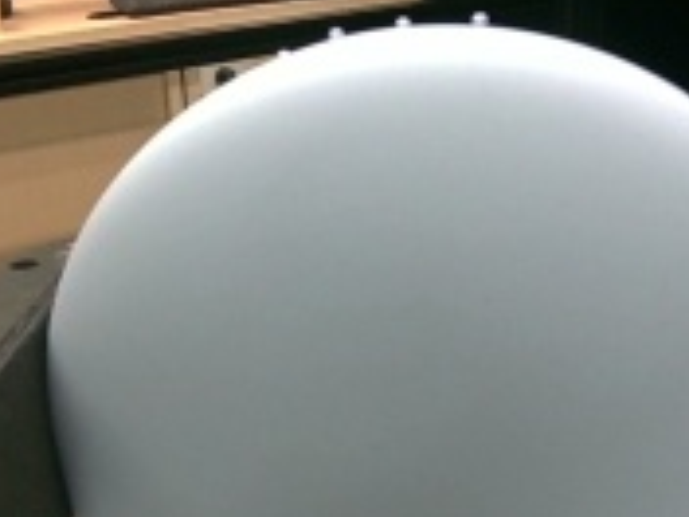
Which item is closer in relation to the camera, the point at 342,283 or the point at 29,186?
the point at 342,283

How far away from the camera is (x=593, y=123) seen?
74 mm

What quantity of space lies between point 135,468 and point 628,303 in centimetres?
4.6

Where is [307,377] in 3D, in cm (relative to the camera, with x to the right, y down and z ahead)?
(-0.3, 1.0, 7.2)

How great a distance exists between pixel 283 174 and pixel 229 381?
0.73 inches

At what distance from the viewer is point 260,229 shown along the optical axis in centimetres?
7.3

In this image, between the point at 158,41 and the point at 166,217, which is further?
the point at 158,41

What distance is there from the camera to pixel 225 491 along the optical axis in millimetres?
74

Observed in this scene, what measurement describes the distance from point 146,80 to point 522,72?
1.543m

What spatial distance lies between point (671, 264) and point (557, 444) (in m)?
0.018

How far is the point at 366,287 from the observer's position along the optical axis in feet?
0.235

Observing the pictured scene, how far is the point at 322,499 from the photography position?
0.073 meters

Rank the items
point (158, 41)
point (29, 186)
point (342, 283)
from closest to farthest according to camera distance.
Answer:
1. point (342, 283)
2. point (158, 41)
3. point (29, 186)

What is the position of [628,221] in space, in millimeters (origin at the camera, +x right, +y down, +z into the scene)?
(24, -3, 73)

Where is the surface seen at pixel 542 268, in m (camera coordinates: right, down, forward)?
(0.017, 0.001, 0.072)

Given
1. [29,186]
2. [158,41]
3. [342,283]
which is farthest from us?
[29,186]

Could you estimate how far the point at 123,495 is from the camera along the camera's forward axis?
0.260 feet

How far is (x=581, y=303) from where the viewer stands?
72 millimetres

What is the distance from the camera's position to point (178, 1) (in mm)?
1516

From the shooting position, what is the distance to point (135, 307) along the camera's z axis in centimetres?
7.6

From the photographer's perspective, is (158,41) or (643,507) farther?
(158,41)

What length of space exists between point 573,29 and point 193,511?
4.190 ft
